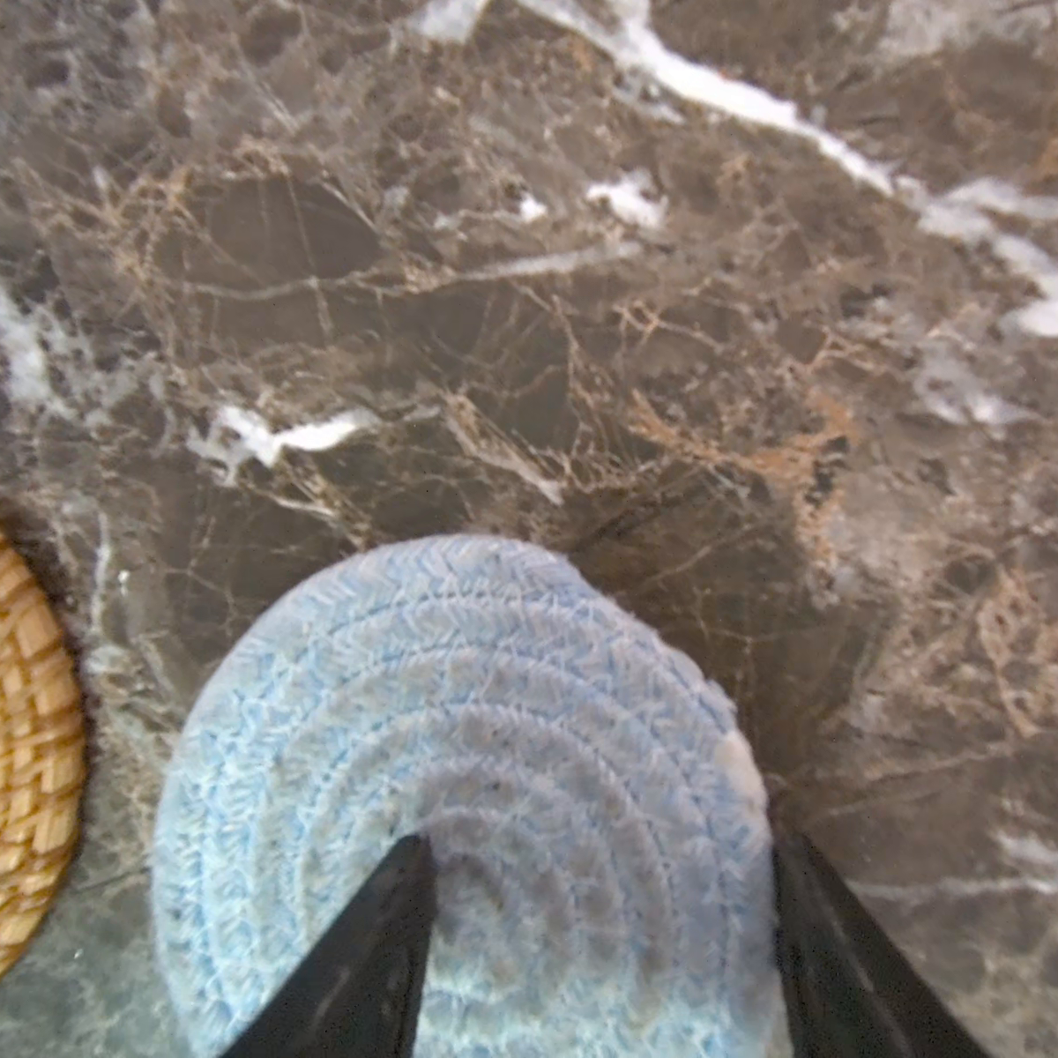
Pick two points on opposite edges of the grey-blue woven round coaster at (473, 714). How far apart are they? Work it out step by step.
Real size ≈ 9.9 cm
Edge pixels: (162, 796), (766, 796)
Apparent size = 766 - 162 = 604 px
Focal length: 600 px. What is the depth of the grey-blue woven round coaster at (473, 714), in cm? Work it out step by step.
Distance from the camera = focal length * real size / apparent size = 600 * 9.9 / 604 = 9.8 cm
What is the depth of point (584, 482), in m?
0.100
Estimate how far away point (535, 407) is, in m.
0.100
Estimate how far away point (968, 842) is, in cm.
9.9
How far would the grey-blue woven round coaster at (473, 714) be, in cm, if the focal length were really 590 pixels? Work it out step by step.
Distance from the camera = focal length * real size / apparent size = 590 * 9.9 / 604 = 9.7 cm
